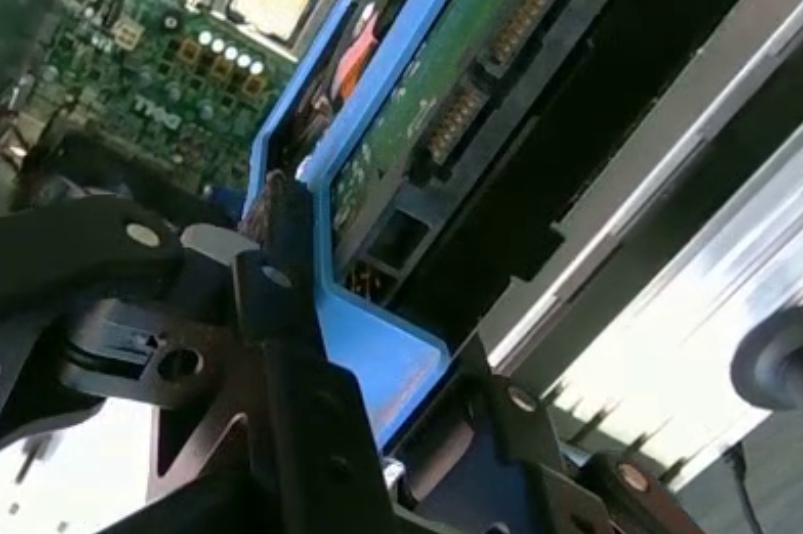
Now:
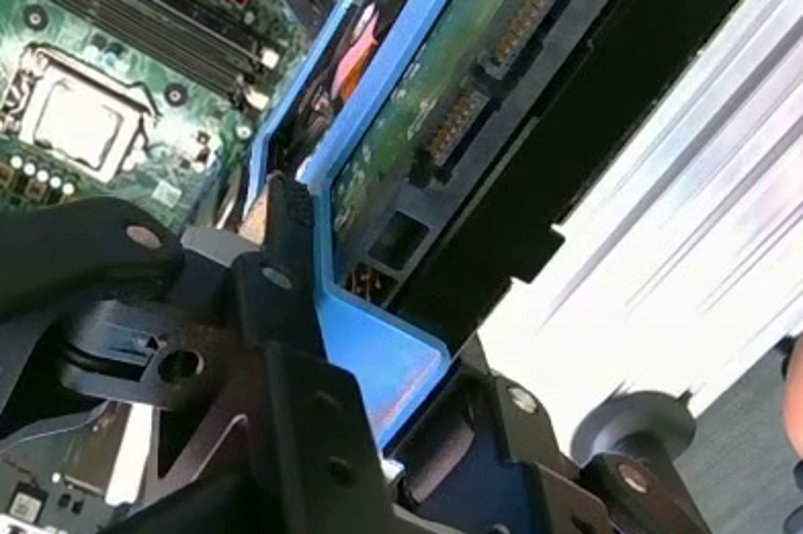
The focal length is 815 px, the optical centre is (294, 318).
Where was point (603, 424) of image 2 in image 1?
[768, 340]
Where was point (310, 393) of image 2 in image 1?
on the gripper
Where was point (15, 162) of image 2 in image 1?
[203, 38]
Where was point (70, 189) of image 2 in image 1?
[258, 68]
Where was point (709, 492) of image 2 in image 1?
[767, 462]
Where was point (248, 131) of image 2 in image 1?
hidden
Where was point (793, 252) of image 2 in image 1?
out of view
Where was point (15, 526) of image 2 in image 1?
hidden
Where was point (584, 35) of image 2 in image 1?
moved
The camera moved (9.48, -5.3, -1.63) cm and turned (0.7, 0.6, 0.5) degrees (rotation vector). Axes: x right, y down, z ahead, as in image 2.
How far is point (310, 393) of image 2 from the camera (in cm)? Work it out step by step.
Same point in image 1: it moves with the camera, so can't triangulate
Depth by eye ≈ 9.3 cm
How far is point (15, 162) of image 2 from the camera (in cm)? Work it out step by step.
Same point in image 1: (203, 38)
Lens distortion: small
With the camera's turn undone = (203, 38) rotated by (-0.7, -0.6, -0.5) degrees = (192, 50)
Shift in x = 192 - 15 = 177 px
Pixels from centre = 192 - 294 = -102 px
Depth = (focal length × move right - pixels from centre × move ahead) / shift = (815 × 9.48 - (-102) × (-1.63)) / 177 = (7726.2 - 166.26) / 177 = 7559.94 / 177 = 42.7 cm
